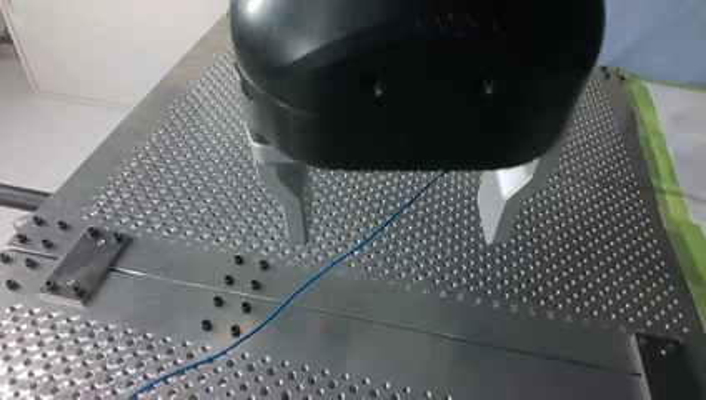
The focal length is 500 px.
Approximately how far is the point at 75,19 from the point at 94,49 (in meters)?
0.110

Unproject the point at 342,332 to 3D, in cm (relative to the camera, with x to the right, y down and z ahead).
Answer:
(-1.7, 12.0, 52.3)

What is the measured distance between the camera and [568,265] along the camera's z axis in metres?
0.621

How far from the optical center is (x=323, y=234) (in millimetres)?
622

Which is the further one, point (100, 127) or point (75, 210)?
point (100, 127)

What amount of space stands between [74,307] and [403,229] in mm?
376

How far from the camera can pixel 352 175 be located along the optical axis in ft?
2.326

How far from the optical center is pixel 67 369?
0.469m

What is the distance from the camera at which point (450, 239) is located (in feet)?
2.085

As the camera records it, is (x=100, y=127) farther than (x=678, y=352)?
Yes

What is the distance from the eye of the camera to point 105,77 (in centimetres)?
185.5

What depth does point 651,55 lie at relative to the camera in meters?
1.161

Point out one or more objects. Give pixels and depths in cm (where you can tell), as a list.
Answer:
- blue cable [332,265]
- perforated table [583,167]: 77.2 cm

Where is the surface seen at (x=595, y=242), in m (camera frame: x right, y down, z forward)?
(0.305, 0.034, 0.655)

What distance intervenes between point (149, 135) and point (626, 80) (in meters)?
0.882

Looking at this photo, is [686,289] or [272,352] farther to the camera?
[686,289]

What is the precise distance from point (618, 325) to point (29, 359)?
0.601 meters

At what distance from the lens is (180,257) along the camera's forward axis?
1.888 ft
